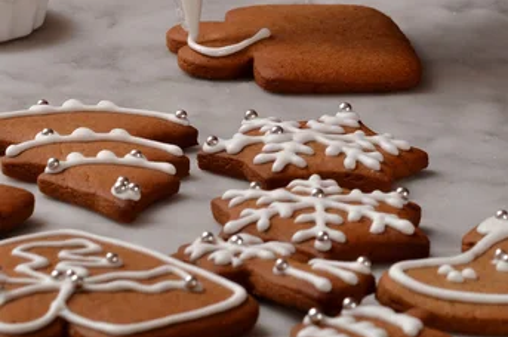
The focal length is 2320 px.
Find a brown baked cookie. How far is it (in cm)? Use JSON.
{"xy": [301, 49], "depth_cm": 85.9}
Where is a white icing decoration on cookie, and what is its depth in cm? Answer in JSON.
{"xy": [305, 139], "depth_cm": 78.8}
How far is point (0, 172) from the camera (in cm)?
78.2
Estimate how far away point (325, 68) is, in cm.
84.6
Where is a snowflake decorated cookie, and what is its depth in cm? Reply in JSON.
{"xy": [311, 152], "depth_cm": 77.9}
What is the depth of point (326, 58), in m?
0.85
